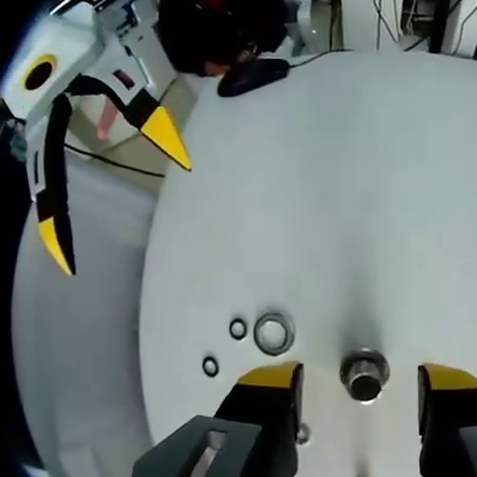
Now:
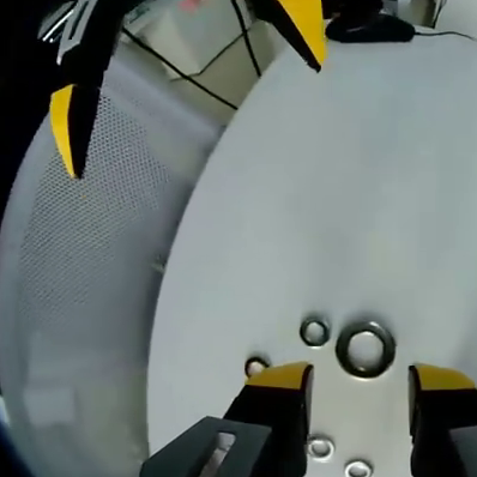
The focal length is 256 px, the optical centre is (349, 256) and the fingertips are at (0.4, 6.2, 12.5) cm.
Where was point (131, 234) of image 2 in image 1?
[107, 302]
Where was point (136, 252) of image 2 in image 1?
[113, 316]
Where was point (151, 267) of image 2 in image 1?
[128, 327]
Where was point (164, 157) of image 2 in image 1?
[119, 234]
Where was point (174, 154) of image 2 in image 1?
[124, 229]
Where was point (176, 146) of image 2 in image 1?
[125, 223]
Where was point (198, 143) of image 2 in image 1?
[140, 214]
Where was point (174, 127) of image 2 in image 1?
[120, 208]
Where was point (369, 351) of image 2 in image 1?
[276, 335]
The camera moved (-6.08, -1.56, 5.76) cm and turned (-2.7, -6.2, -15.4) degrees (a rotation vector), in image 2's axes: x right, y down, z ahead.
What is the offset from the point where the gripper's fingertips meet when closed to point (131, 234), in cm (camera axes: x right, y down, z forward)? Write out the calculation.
Match in image 1: (107, 302)
Lens distortion: too large to triangulate
Depth by eye ~ 15.8 cm
Right of the camera ~ -18.6 cm
Down from the camera ~ -1.9 cm
Offset = (right, down, depth) - fingertips = (-18.6, -1.9, 15.8) - (0.4, 6.2, 12.5) = (-19.0, -8.1, 3.3) cm
Between the fingers? no
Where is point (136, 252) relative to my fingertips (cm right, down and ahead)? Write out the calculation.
Match in image 1: (113, 316)
Lens distortion: too large to triangulate
Depth by eye ~ 16.3 cm
Right of the camera ~ -18.3 cm
Down from the camera ~ -0.3 cm
Offset = (right, down, depth) - fingertips = (-18.3, -0.3, 16.3) - (0.4, 6.2, 12.5) = (-18.7, -6.5, 3.8) cm
Between the fingers? no
